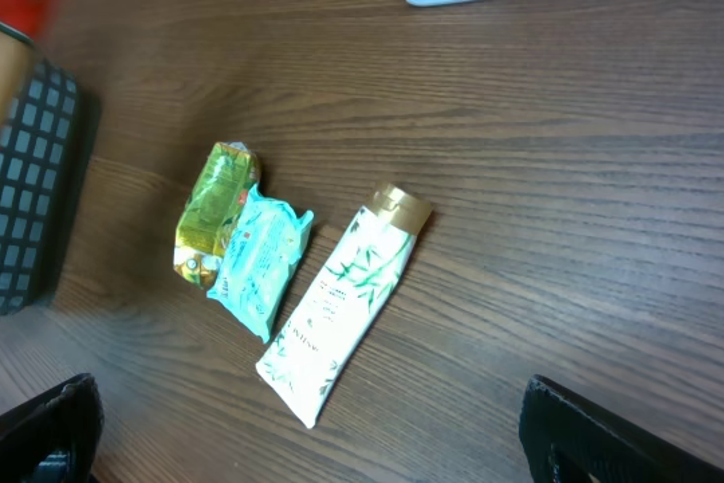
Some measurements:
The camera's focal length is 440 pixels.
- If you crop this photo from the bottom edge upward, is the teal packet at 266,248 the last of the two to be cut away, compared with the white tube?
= yes
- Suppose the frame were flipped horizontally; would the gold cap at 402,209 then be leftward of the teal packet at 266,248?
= yes
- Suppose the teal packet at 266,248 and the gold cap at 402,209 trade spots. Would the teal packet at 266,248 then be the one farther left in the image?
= no
